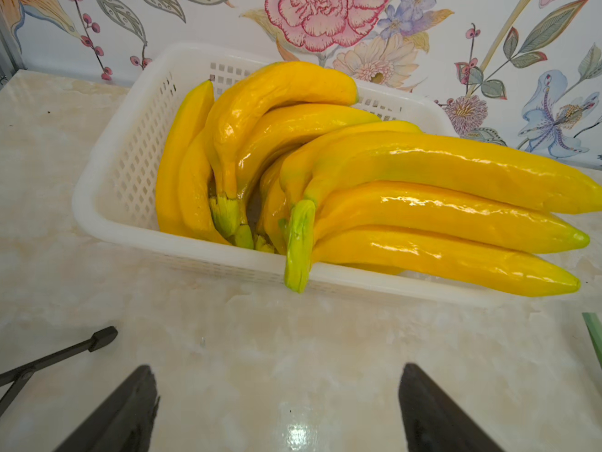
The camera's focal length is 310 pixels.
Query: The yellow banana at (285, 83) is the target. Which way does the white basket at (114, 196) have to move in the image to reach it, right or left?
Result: Right.
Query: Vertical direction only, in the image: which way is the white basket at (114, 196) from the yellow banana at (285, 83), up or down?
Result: Down.
